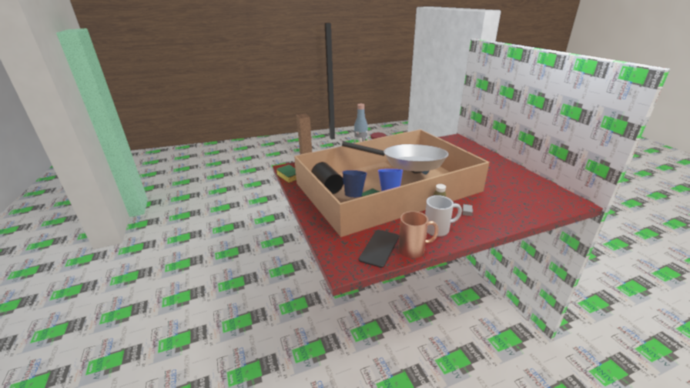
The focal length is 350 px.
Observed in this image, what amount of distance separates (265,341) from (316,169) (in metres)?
0.86

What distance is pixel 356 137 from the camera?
1587mm

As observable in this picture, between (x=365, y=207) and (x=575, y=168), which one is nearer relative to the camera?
(x=365, y=207)

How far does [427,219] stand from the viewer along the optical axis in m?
0.97

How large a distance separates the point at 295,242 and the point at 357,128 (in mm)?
944

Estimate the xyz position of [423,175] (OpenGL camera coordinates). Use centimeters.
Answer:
(32.0, 7.4, -142.9)

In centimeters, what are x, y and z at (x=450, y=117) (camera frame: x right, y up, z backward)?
(71.7, 52.3, -238.0)

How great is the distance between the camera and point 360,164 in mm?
1497

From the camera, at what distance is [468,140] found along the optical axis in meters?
1.76

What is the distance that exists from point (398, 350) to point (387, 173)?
830 millimetres

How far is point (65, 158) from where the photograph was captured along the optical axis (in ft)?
6.19

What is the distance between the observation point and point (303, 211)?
122.2cm

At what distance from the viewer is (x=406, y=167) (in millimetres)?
1250

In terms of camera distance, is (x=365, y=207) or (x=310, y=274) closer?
(x=365, y=207)

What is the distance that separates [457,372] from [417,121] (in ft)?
6.20

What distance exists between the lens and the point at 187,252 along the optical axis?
213.3 cm

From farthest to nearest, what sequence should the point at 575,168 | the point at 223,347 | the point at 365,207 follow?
the point at 223,347 → the point at 575,168 → the point at 365,207
